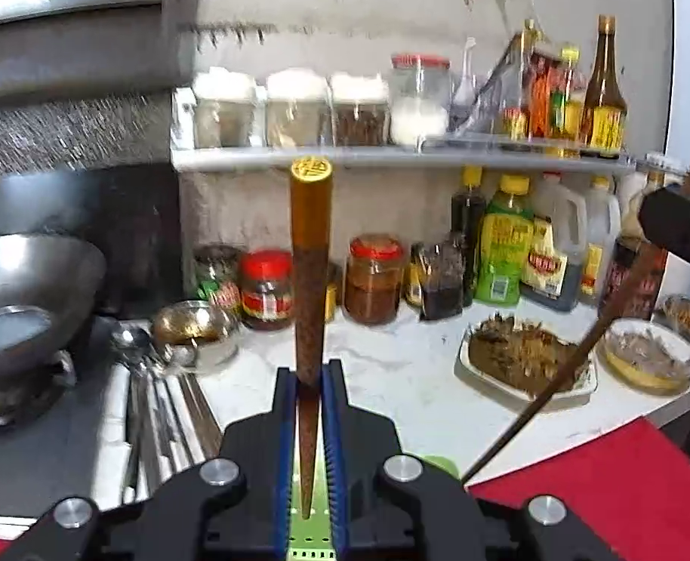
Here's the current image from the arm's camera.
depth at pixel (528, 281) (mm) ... 852
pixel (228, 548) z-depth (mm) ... 63
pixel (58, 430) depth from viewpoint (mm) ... 445
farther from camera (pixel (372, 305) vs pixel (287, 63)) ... pixel (372, 305)
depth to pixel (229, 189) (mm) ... 686
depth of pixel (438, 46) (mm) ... 686
